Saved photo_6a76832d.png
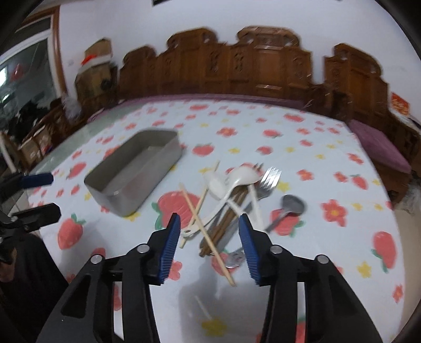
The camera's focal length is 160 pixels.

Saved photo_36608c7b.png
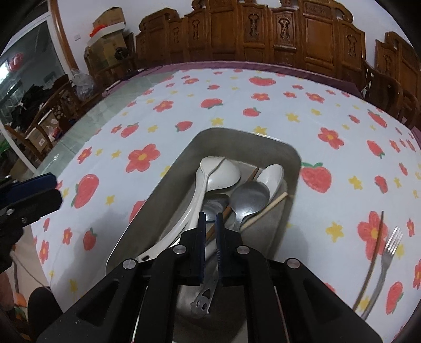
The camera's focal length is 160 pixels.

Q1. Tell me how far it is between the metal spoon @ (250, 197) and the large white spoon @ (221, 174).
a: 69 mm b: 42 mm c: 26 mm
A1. b: 42 mm

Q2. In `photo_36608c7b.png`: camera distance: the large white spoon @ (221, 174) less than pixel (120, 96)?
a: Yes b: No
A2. a: Yes

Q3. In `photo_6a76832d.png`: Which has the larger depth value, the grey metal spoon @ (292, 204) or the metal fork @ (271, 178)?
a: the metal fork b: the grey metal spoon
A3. a: the metal fork

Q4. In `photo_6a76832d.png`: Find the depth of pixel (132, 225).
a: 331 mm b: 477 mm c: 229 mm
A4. c: 229 mm

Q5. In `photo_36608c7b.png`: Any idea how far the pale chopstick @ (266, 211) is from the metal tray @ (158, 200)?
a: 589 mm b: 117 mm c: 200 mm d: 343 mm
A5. b: 117 mm

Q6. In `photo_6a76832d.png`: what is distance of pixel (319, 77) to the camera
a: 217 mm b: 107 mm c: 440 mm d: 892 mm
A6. d: 892 mm

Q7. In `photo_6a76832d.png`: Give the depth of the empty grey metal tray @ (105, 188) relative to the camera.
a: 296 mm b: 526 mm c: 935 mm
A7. a: 296 mm

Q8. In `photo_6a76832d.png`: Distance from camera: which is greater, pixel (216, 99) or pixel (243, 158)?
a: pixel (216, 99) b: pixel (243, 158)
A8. a: pixel (216, 99)

